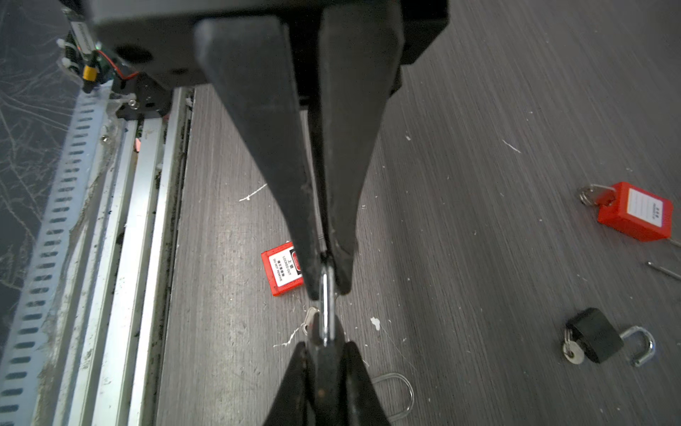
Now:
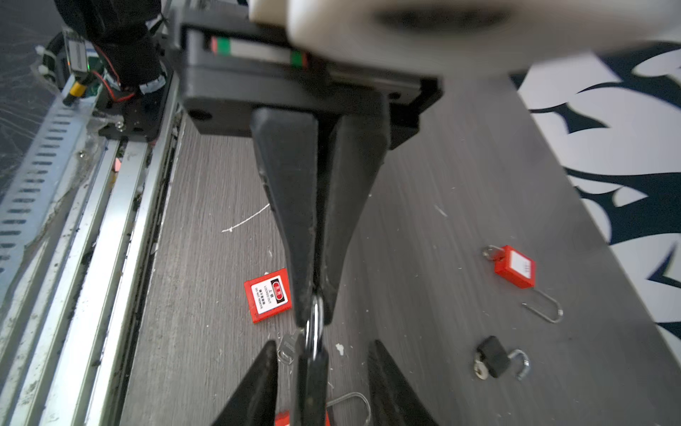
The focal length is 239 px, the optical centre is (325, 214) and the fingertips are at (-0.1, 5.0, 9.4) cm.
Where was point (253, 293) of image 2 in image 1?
[271, 264]
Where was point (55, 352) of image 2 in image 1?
[104, 323]
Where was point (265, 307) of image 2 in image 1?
[285, 279]
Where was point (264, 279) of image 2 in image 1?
[282, 248]
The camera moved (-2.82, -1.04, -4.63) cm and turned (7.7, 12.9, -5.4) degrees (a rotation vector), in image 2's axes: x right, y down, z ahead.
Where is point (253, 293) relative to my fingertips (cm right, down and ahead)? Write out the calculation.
Match in image 1: (271, 264)
Lens distortion: small
With the camera's turn undone = (271, 264) rotated by (-7.7, -12.9, 5.4) degrees = (200, 296)
Parallax in x = 200 − 253 = -53 px
Pixels from centre = 200 − 325 = -125 px
Depth = (focal length × move right − pixels from centre × move ahead) / parallax = (239 × (-2.82) − (-125) × (-4.63)) / (-53) = (-673.98 − 578.75) / (-53) = -1252.73 / (-53) = 23.6 cm
Right of the camera ≈ -7.1 cm
Down from the camera ≈ 7.2 cm
Offset = (right, down, depth) − fingertips = (-7.1, 7.2, 23.6) − (-0.1, 5.0, 9.4) = (-7.0, 2.2, 14.2) cm
Would closing now pinch that exact spot? no
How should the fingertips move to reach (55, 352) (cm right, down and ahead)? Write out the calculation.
Match in image 1: (104, 323)
Lens distortion: small
With the camera's turn undone = (104, 323) rotated by (-7.7, -12.9, 5.4) degrees = (-71, 375)
Parallax in x = -71 − 55 = -126 px
Pixels from centre = -71 − 325 = -396 px
Depth = (focal length × move right − pixels from centre × move ahead) / parallax = (239 × (-2.82) − (-396) × (-4.63)) / (-126) = (-673.98 − 1833.48) / (-126) = -2507.46 / (-126) = 19.9 cm
Right of the camera ≈ -22.5 cm
Down from the camera ≈ 10.8 cm
Offset = (right, down, depth) − fingertips = (-22.5, 10.8, 19.9) − (-0.1, 5.0, 9.4) = (-22.4, 5.8, 10.5) cm
Would closing now pinch that exact spot? no
